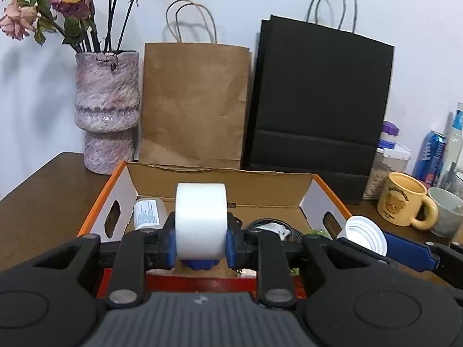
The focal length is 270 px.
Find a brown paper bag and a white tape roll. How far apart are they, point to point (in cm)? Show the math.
Brown paper bag: at (194, 88), depth: about 48.6 cm
White tape roll: at (200, 204), depth: about 12.9 cm
Gap across the image: about 14.6 cm
Depth gap = 48.6 - 12.9 = 35.7 cm
Total distance = sqrt(gap across the image^2 + depth gap^2) = sqrt(14.6^2 + 35.7^2) = 38.6 cm
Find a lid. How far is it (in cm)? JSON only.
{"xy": [388, 127], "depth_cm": 43.8}
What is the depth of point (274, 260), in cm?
7.9
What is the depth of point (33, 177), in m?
0.468
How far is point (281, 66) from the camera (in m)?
0.415
